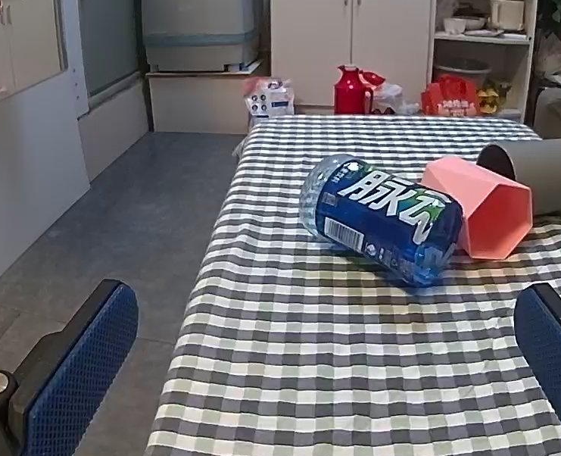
<question>Q: distance between the checkered table near (365, 393) and the surface at (447, 23) in m?</question>
<answer>2.02 m</answer>
<question>Using depth, how far is the blue-labelled plastic bottle near (384, 223) from the pink hexagonal cup near (486, 215) in m?</question>
<answer>0.09 m</answer>
<question>From the viewpoint of this shot, is the checkered table near (365, 393) under 0.16 m away? (Y/N)</question>
<answer>N</answer>
<question>Of the two, the grey cup near (543, 173) and the blue-labelled plastic bottle near (384, 223), which is closest to the camera?</question>
<answer>The blue-labelled plastic bottle</answer>
<question>which is deeper the surface at (290, 349) or the surface at (229, 174)</question>
<answer>The surface at (229, 174)</answer>
<question>camera to the surface at (21, 166) distance pls
(Unit: m)</question>
<answer>1.22 m</answer>
